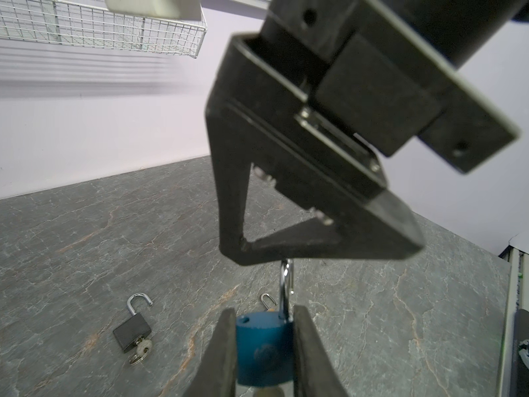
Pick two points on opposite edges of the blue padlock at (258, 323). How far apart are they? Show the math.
Actual size ≈ 2.2 cm
Endpoints: (236, 323), (292, 323)
Apparent size = 292 - 236 = 56 px
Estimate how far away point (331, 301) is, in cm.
34.2
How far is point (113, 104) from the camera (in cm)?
50.9
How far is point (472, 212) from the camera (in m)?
0.537
